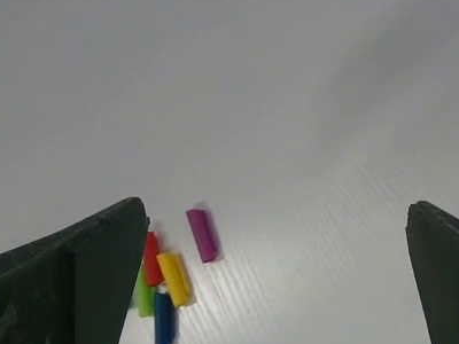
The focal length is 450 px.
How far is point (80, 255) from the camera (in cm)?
10.6
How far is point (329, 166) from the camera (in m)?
0.32
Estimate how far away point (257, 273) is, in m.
0.32
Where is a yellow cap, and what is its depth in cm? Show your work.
Pixel: (171, 262)
Endpoints: (167, 252), (185, 304)
Span in the image = √((185 - 167)² + (304 - 252)²) = 55 px
Physical span ≈ 4.1 cm
Distance from the camera = focal length × physical span / span in the image = 450 × 4.1 / 55 = 33.5 cm
